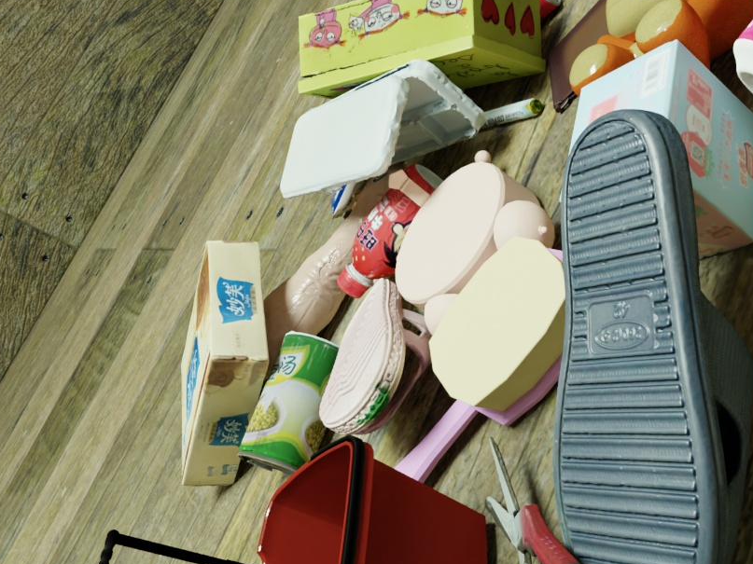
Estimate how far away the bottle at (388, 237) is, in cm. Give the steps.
Edges: (420, 164), (350, 297)
Actual size across the line of sight ≈ 14.2 cm
Size in the image = √((420 - 350)² + (297 - 164)²) = 150 px
Focal length ≈ 860 px
Distance = focal length × actual size / size in the image = 860 × 14.2 / 150 = 81.4 cm
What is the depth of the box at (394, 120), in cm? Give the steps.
Edges: (281, 194), (483, 110)
Actual size across the line of sight ≈ 20.8 cm
Size in the image = √((483 - 281)² + (194 - 110)²) = 219 px
Distance = focal length × actual size / size in the image = 860 × 20.8 / 219 = 81.7 cm
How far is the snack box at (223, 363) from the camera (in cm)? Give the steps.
Edges: (223, 242), (223, 485)
Actual size across the line of sight ≈ 24.4 cm
Size in the image = 485 - 242 = 243 px
Distance = focal length × actual size / size in the image = 860 × 24.4 / 243 = 86.4 cm
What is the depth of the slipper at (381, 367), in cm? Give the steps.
Edges: (396, 285), (325, 427)
Actual size across the line of sight ≈ 13.0 cm
Size in the image = √((396 - 325)² + (427 - 285)²) = 159 px
Distance = focal length × actual size / size in the image = 860 × 13.0 / 159 = 70.3 cm
